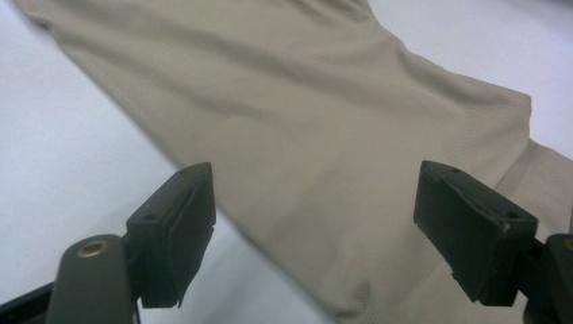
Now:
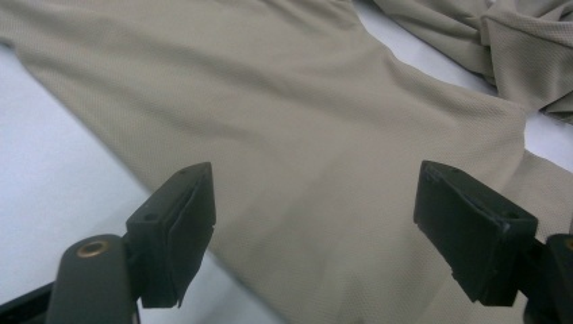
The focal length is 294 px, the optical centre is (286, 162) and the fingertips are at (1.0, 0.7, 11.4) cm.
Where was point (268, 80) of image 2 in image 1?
[284, 65]
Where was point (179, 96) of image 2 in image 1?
[199, 76]
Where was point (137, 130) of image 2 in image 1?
[160, 105]
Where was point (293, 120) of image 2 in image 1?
[306, 103]
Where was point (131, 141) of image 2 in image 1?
[155, 115]
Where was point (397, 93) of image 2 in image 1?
[407, 82]
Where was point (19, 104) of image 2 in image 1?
[54, 79]
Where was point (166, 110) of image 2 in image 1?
[188, 88]
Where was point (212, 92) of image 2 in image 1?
[231, 74]
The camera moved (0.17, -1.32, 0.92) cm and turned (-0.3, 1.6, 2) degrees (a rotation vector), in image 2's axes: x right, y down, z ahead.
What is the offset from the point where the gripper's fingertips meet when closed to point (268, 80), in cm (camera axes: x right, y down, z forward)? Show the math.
In image 1: (284, 65)
Lens distortion: small
With the camera's turn undone = (284, 65) rotated by (0.3, -1.6, -2) degrees = (272, 63)
Shift in y = 63 - 80 = -17 px
Pixels from centre = 63 - 162 = -99 px
Depth = (focal length * move down - pixels from centre * move ahead) / shift = (294 * (-1.32) - (-99) * 0.92) / (-17) = (-388.08 - (-91.08)) / (-17) = -297 / (-17) = 17.5 cm
Right of the camera = (x - centre x) * depth / focal length = (268 - 286) * 17.5 / 294 = -1.1 cm
Down from the camera = (y - centre y) * depth / focal length = (80 - 162) * 17.5 / 294 = -4.9 cm
Offset = (right, down, depth) - fingertips = (-1.1, -4.9, 17.5) - (1.0, 0.7, 11.4) = (-2.1, -5.6, 6.1) cm
Between the fingers? no
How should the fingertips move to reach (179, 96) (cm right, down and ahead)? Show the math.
In image 1: (199, 76)
Lens distortion: small
With the camera's turn undone = (199, 76) rotated by (0.3, -1.6, -2) degrees = (187, 77)
Shift in y = 77 - 96 = -19 px
Pixels from centre = 77 - 162 = -85 px
Depth = (focal length * move down - pixels from centre * move ahead) / shift = (294 * (-1.32) - (-85) * 0.92) / (-19) = (-388.08 - (-78.2)) / (-19) = -309.88 / (-19) = 16.3 cm
Right of the camera = (x - centre x) * depth / focal length = (179 - 286) * 16.3 / 294 = -5.9 cm
Down from the camera = (y - centre y) * depth / focal length = (96 - 162) * 16.3 / 294 = -3.7 cm
Offset = (right, down, depth) - fingertips = (-5.9, -3.7, 16.3) - (1.0, 0.7, 11.4) = (-6.9, -4.4, 4.9) cm
Between the fingers? no
